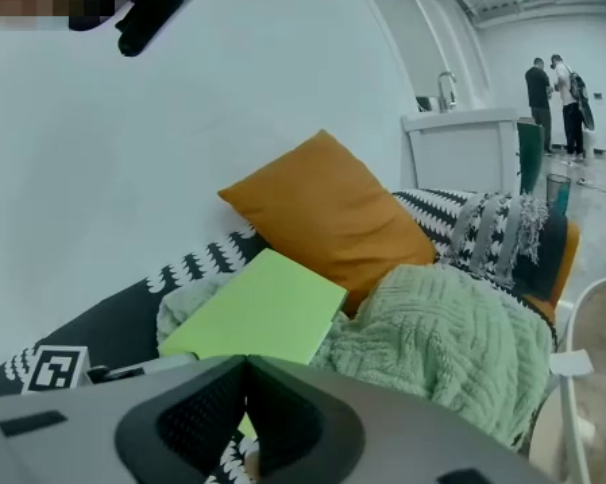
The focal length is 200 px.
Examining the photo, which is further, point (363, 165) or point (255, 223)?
point (363, 165)

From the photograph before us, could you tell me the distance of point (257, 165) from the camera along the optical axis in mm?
539

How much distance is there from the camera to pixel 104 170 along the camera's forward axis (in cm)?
31.8

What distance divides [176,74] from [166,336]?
2.055 ft

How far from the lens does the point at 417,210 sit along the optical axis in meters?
0.628

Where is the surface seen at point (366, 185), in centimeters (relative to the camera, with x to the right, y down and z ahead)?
(16.8, -14.7, 53.8)

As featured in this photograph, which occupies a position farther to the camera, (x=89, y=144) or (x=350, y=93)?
(x=350, y=93)

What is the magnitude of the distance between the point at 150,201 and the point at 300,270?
1.284 feet

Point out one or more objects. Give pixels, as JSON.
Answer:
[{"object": "book", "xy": [259, 305]}]

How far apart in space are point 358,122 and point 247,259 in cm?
66.1

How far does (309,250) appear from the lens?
0.438 m

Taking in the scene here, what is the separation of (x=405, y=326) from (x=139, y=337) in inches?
19.67

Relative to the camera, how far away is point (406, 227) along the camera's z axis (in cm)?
54.4

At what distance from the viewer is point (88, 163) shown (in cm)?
29.0

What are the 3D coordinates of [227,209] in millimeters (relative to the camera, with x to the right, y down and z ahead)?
(-198, -90, 513)

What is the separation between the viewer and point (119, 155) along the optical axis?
0.333 meters

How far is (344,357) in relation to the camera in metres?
0.259

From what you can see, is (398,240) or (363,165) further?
(363,165)
